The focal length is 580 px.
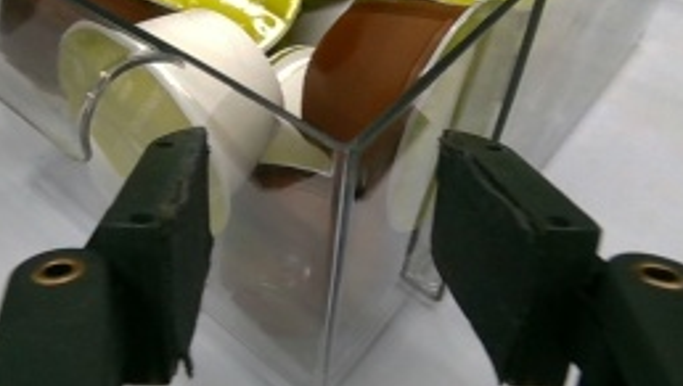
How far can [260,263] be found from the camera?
0.342 feet

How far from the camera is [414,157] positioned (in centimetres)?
9.1

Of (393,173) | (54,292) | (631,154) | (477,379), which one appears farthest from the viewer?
(631,154)

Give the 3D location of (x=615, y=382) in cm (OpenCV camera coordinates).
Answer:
(3.2, 2.2, 7.3)

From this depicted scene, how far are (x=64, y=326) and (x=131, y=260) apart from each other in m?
0.012

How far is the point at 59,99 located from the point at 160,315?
73 mm

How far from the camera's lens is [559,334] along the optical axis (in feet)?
0.265

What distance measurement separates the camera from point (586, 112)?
0.816 feet

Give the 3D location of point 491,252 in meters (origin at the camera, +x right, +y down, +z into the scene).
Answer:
(0.021, 0.008, 0.086)

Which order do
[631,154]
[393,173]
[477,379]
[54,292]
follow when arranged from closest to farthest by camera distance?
[54,292]
[393,173]
[477,379]
[631,154]

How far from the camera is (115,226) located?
0.223 feet

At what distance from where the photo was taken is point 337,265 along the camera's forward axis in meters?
0.089

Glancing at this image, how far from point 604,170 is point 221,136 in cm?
18.4

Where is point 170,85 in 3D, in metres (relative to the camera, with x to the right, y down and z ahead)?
(-0.026, -0.017, 0.086)

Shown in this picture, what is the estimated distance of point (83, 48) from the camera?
95 millimetres

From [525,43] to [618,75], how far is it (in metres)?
0.177

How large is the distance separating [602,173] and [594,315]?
166mm

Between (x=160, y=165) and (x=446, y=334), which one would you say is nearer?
(x=160, y=165)

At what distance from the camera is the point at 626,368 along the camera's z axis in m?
0.067

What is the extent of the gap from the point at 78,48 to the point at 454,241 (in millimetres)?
72

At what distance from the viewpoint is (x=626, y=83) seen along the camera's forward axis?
0.265 metres

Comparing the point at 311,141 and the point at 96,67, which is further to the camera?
the point at 96,67

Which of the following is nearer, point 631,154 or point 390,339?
point 390,339
